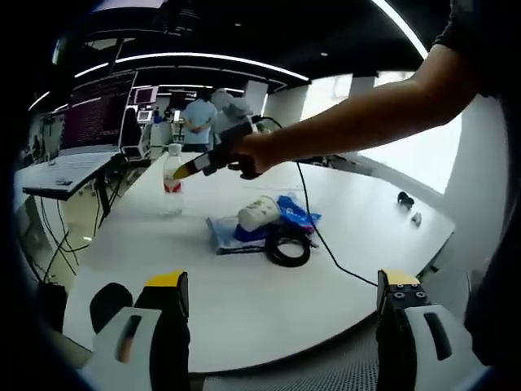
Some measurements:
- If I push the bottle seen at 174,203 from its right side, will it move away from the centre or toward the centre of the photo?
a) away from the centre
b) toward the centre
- a) away from the centre
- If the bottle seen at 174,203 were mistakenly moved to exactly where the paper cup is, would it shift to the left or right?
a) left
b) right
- b) right
